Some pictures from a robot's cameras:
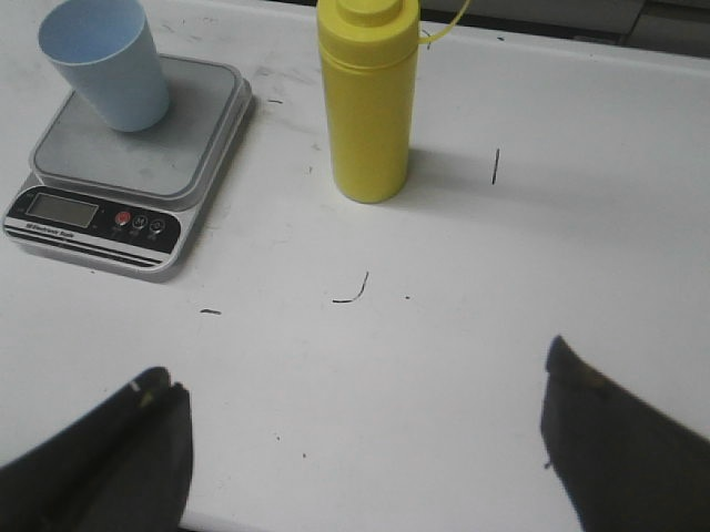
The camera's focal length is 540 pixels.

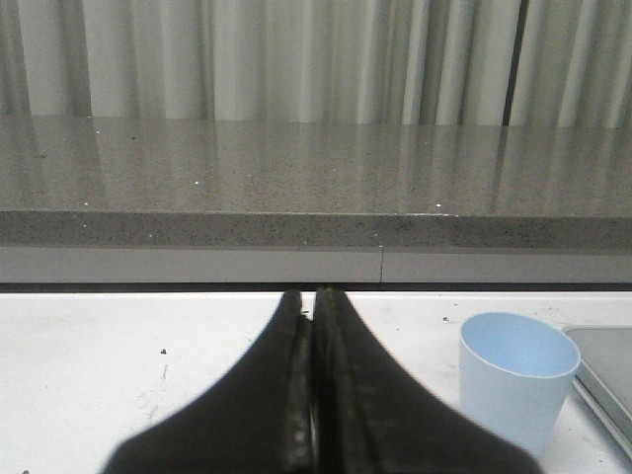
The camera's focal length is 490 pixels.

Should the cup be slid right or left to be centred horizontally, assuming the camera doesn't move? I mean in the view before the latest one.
right
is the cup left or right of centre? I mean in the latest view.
right
